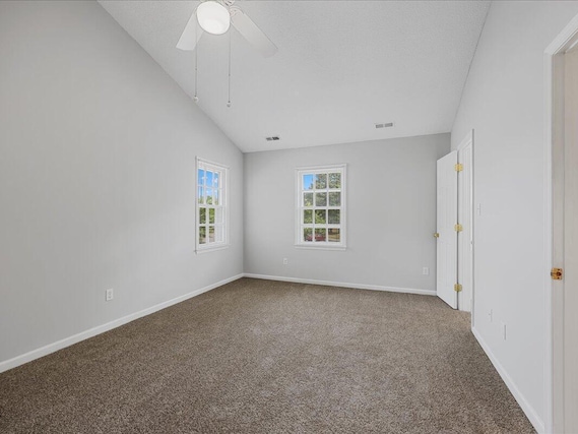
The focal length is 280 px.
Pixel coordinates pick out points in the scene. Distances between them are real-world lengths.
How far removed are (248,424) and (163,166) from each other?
10.3 ft

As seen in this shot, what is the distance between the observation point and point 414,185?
439cm

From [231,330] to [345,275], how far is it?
2.39 meters

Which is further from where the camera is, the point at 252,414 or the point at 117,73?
the point at 117,73

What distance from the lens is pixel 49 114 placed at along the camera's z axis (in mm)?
2549

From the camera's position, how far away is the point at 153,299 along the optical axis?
3.63 metres

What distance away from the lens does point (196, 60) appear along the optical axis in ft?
11.6

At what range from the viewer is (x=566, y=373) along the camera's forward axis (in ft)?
4.76

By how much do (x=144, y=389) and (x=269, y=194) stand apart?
12.3 ft

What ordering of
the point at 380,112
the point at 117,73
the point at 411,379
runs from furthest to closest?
the point at 380,112 > the point at 117,73 > the point at 411,379

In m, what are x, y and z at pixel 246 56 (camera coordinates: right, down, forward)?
(-0.51, -1.90, 3.38)

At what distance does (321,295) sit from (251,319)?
1.37 m

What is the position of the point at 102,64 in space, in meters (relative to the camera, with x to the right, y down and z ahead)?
(-1.97, -1.60, 3.00)

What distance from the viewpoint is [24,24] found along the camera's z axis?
7.79 feet

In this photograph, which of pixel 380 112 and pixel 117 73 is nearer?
pixel 117 73

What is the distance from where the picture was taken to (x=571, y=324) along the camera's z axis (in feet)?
4.75

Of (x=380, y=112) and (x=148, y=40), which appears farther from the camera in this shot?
(x=380, y=112)

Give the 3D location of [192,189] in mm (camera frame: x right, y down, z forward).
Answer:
(-1449, -410, 4274)

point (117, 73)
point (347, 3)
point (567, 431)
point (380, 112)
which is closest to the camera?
point (567, 431)

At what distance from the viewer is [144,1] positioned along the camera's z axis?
2908 millimetres

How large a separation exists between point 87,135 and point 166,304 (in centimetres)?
222

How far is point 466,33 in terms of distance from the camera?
110 inches

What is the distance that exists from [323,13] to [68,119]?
2638 millimetres
